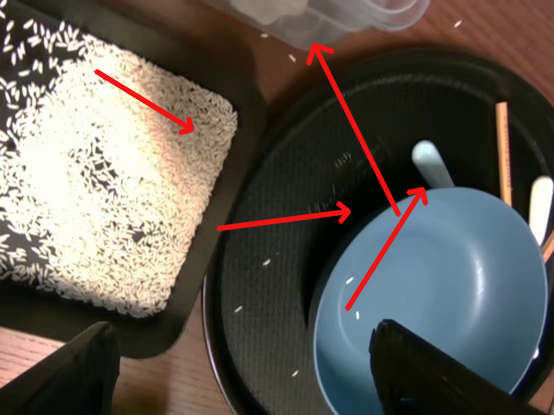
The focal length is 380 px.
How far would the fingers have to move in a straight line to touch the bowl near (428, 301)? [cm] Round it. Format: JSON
{"value_cm": 28}

